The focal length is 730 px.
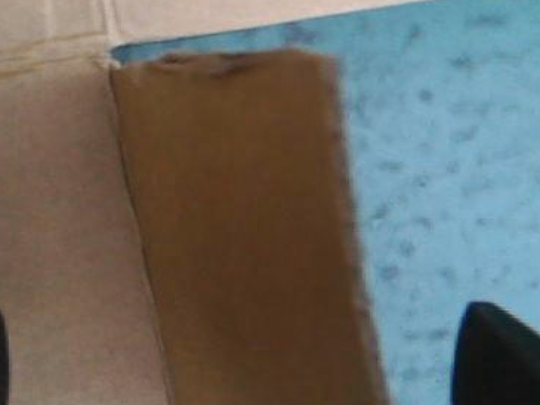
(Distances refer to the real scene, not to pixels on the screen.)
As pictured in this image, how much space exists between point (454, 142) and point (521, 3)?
37 millimetres

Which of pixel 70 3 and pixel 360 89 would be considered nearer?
pixel 70 3

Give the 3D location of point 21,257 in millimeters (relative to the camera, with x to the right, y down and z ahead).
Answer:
(-50, 11, 146)

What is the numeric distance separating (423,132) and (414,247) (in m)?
0.03

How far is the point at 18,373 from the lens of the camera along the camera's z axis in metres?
0.15

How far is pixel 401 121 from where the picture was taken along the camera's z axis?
16.9cm

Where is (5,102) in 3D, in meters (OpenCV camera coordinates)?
(-0.052, -0.020, 0.141)

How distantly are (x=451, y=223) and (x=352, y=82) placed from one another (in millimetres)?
42

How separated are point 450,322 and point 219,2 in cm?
9.3

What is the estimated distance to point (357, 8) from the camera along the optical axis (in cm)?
16.2

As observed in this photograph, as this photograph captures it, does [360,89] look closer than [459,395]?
No

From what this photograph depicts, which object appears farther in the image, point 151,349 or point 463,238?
point 463,238

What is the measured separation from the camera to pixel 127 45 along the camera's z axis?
5.84 inches

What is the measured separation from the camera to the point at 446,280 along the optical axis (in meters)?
0.18

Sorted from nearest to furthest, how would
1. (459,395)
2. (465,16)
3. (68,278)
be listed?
(459,395) → (68,278) → (465,16)

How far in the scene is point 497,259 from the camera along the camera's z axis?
0.18m

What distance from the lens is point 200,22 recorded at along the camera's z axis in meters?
0.15

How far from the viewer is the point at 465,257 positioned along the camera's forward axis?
179 millimetres

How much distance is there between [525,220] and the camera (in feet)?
0.60

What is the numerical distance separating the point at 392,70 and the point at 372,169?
2.3cm

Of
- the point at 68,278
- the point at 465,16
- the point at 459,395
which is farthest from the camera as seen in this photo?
the point at 465,16

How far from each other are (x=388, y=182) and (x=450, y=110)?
23 mm

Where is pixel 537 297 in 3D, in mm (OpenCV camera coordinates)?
(65, 23, 187)
